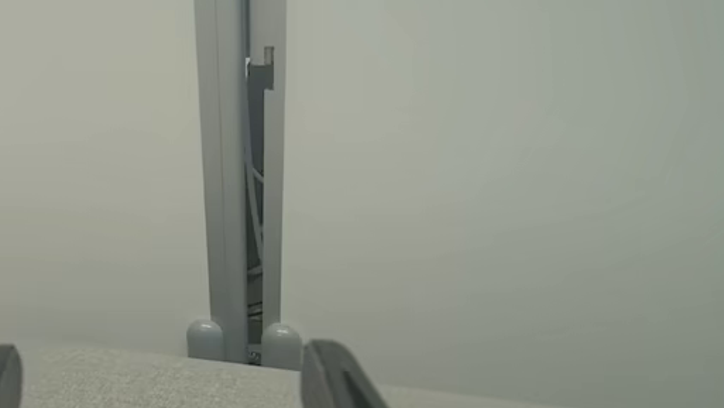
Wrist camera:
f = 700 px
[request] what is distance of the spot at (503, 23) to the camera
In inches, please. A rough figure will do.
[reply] Looks like 23 in.
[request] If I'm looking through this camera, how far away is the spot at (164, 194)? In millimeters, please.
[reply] The spot at (164, 194) sits about 653 mm away.
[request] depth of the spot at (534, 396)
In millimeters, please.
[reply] The spot at (534, 396) sits about 682 mm away.
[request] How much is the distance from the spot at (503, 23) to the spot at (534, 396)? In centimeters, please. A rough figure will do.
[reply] 32 cm
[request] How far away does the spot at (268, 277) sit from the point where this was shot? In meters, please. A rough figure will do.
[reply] The spot at (268, 277) sits about 0.69 m away.
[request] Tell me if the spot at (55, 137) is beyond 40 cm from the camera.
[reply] Yep
